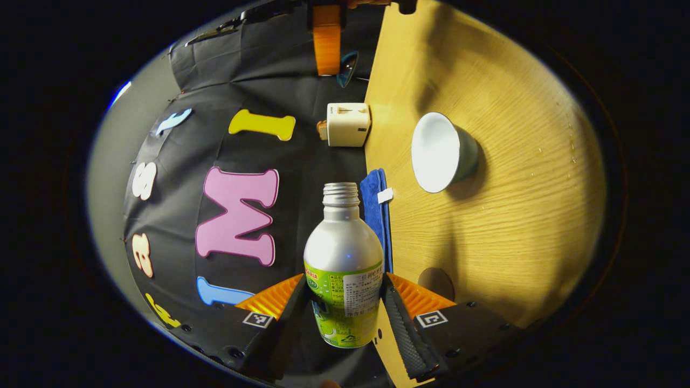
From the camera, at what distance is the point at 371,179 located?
0.533m

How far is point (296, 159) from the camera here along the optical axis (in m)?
0.646

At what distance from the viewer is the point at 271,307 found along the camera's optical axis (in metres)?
0.075

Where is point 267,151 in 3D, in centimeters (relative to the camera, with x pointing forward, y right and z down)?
(63.0, -33.1, -21.3)

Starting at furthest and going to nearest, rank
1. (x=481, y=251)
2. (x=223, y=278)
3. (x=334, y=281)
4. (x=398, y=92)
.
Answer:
(x=223, y=278) > (x=398, y=92) > (x=481, y=251) > (x=334, y=281)

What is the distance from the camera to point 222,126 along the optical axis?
62.2cm

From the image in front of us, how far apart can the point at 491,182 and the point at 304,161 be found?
628 millimetres

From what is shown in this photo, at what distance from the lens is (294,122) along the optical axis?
2.342 feet

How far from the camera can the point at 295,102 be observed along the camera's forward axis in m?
0.741

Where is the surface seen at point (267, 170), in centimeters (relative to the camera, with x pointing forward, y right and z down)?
(59.6, -30.6, -11.6)

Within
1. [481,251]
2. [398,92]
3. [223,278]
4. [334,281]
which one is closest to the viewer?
[334,281]

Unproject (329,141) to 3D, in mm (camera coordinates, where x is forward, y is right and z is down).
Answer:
(688, -82, -260)

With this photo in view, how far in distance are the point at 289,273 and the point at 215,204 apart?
385mm

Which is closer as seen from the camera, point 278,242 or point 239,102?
point 278,242

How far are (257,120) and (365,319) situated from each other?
896 millimetres

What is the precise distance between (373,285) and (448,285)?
134 millimetres

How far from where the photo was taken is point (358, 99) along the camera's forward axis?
780mm

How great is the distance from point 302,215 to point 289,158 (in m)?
0.260

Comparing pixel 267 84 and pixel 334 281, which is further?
pixel 267 84

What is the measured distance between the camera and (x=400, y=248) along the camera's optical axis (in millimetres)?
342

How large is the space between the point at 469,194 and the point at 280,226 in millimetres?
533

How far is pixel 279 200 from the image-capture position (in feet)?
1.866

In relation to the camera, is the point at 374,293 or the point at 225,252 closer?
the point at 374,293
